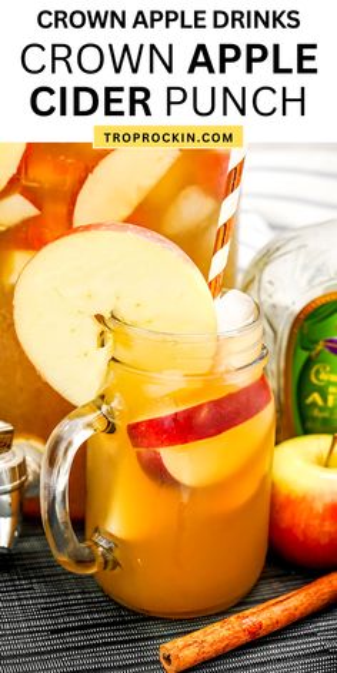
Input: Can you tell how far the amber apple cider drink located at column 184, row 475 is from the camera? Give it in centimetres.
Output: It's about 65.9cm away.
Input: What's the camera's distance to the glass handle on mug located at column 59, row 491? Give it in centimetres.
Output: It's roughly 66.6cm from the lens.
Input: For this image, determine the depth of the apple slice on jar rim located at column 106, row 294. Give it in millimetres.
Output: Its depth is about 674mm.
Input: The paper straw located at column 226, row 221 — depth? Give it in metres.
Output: That's 0.691m.
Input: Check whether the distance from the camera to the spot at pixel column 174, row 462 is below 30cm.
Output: no
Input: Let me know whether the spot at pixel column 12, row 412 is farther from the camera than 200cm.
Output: no
